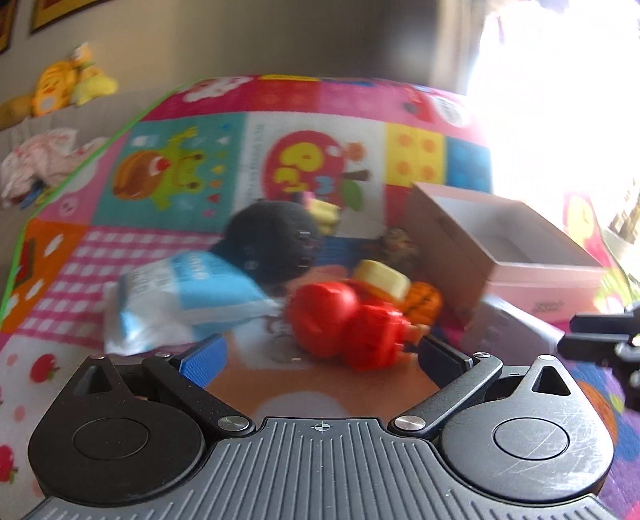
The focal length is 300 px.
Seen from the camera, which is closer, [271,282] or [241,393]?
[241,393]

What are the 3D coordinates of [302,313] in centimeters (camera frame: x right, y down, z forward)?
(-1.2, 3.2, 19.4)

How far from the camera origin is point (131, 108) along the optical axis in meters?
0.798

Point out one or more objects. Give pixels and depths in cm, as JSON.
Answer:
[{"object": "blue-and-white packet", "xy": [180, 300], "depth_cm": 17.4}, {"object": "pink box", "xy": [499, 239], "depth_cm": 39.9}, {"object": "colourful play mat", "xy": [168, 248], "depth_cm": 30.3}, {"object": "black plush", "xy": [276, 239], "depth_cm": 22.7}]

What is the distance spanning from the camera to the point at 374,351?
0.579 feet

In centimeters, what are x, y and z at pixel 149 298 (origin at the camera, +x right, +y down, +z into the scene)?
(-11.1, 2.3, 17.2)

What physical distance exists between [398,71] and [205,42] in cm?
78.1

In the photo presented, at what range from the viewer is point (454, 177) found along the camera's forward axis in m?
0.417

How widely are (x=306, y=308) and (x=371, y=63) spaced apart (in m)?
1.176

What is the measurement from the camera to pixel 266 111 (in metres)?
0.390

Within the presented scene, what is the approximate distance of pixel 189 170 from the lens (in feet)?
1.203

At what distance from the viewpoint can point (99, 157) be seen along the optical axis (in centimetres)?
34.5

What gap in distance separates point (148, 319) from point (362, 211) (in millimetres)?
301

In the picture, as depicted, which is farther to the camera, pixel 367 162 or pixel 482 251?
pixel 367 162

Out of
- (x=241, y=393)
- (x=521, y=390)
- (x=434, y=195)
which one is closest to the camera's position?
(x=521, y=390)

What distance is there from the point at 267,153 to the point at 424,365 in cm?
34.7

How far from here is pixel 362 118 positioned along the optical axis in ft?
1.309

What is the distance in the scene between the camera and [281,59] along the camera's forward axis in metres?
0.995
